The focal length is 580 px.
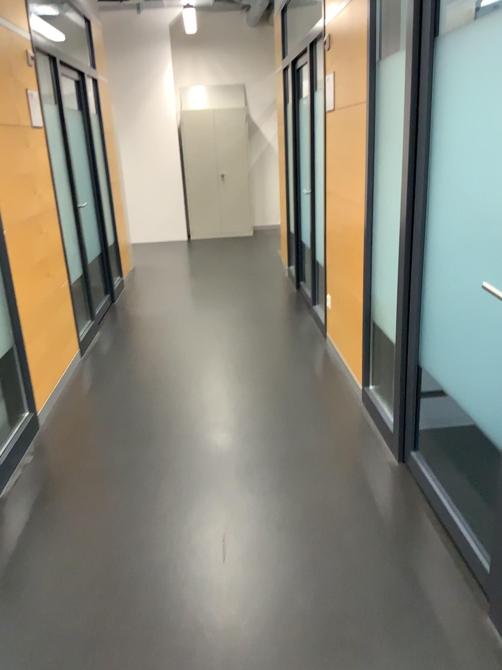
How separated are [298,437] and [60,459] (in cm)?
118

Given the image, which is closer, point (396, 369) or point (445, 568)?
point (445, 568)

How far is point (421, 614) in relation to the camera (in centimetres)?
182

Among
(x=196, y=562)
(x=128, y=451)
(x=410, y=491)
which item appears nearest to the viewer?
(x=196, y=562)

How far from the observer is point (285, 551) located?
2118 mm

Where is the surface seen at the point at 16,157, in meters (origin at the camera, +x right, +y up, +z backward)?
(-1.22, 0.92, -2.97)

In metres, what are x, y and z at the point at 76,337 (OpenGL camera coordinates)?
(-1.21, -0.02, -3.99)

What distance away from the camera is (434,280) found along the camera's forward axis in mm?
2155

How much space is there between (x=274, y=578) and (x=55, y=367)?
208 cm

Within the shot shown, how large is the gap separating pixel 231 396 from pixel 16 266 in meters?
1.39

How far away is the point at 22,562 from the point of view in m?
2.13

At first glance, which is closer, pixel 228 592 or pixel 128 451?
pixel 228 592

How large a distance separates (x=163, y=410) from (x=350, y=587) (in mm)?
1642

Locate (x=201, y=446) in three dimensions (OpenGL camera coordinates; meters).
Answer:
(-0.25, -0.55, -2.88)

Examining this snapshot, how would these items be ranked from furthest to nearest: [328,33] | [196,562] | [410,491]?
[328,33] > [410,491] > [196,562]

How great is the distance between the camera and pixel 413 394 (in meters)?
2.44

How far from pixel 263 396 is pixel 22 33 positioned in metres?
2.44

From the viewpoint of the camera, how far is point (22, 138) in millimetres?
3033

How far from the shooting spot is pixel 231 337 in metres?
4.46

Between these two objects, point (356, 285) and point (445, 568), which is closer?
point (445, 568)

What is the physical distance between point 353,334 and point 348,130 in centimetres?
119

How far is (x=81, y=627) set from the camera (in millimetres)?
1828

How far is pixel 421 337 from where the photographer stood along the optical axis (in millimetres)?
2358
